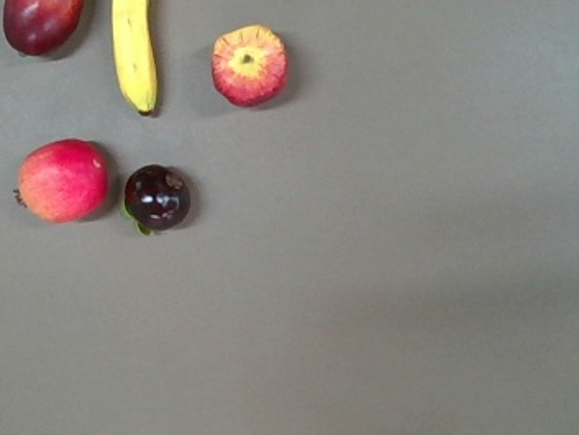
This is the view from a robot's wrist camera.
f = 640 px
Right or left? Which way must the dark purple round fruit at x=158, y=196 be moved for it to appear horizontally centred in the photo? right
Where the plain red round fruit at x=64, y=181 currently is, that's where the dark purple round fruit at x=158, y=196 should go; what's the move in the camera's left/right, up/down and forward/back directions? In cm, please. left by 8.1 centimeters; up by 1.3 centimeters; back by 0.8 centimeters
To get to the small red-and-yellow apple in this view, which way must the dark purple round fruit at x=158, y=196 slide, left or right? right
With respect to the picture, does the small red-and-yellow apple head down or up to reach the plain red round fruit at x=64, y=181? down
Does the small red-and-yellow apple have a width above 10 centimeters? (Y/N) N
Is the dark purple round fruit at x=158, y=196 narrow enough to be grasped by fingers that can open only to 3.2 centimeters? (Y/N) N
